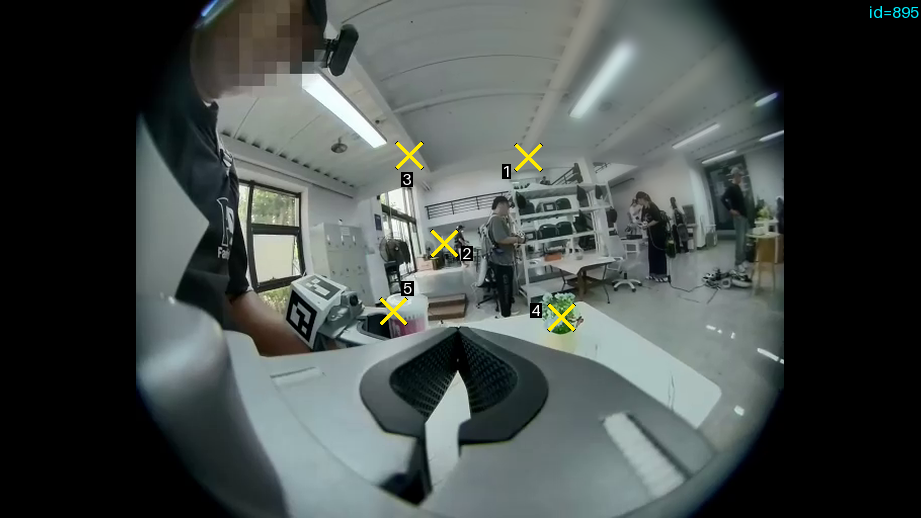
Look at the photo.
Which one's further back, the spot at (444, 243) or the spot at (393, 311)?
the spot at (444, 243)
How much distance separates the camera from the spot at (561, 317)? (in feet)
1.2ft
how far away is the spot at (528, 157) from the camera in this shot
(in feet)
8.6ft
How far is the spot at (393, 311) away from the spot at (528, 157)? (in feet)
11.2ft
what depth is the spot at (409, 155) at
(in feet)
7.8ft
